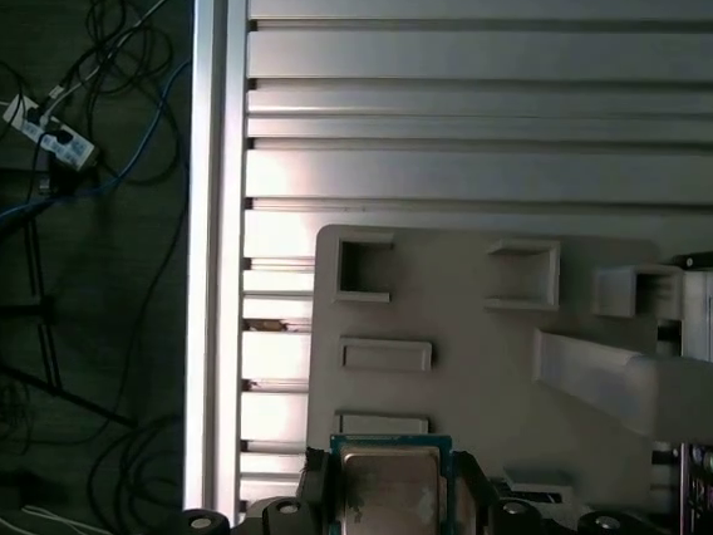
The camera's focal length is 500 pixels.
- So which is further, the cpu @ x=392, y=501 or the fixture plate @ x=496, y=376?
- the fixture plate
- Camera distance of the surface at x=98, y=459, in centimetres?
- about 116.6 cm
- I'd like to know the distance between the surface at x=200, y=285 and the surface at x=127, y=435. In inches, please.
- about 40.3 in
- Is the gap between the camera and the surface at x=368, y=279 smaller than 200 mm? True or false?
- false
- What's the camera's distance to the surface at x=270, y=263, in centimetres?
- about 32.9 cm
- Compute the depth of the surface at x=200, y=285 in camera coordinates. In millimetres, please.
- about 325 mm
